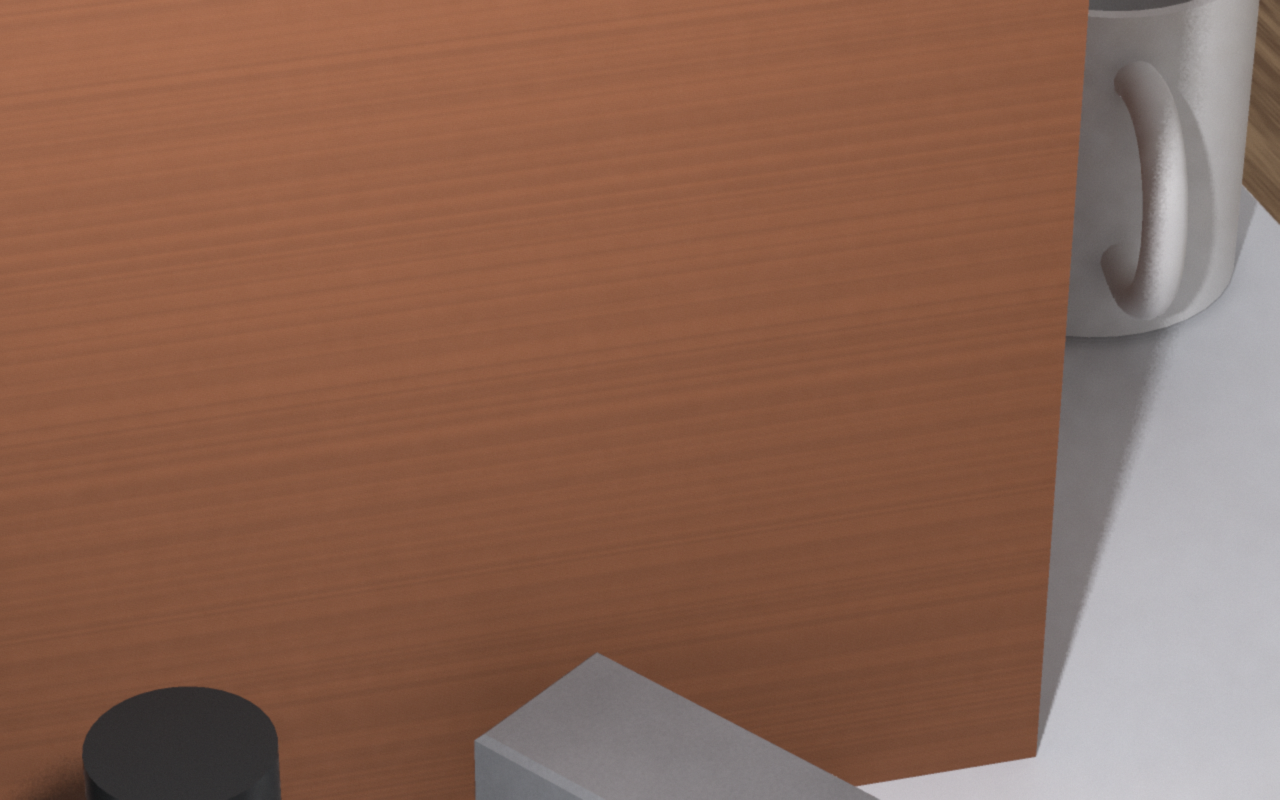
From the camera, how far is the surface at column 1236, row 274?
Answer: Maybe 102.4 cm.
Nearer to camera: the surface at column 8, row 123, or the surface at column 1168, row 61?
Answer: The closer one is the surface at column 8, row 123.
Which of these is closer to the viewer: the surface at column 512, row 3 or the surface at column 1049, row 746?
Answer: The closer one is the surface at column 512, row 3.
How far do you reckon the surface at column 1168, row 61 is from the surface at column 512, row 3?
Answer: I'd say 25.4 cm.
